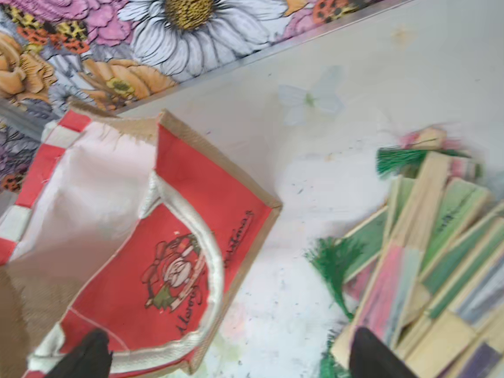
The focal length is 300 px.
Question: How far is the green tassel at x=334, y=256 from the end of the gripper fingers? Give it in centimeters.
Answer: 29.0 centimetres

